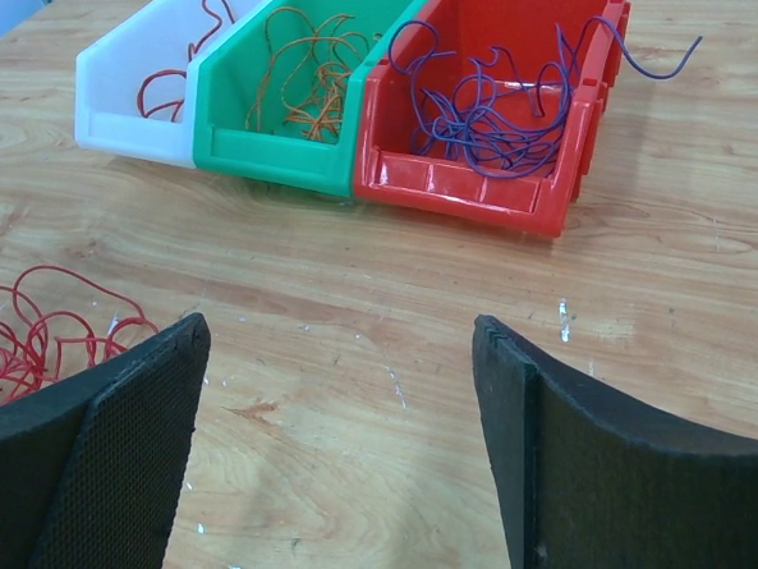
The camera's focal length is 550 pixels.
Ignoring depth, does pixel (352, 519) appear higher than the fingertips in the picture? No.
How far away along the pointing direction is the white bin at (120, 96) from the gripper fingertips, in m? Approx. 0.298 m.
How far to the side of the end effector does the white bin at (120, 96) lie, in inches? Left by 7.4 in.
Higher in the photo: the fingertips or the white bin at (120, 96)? The white bin at (120, 96).
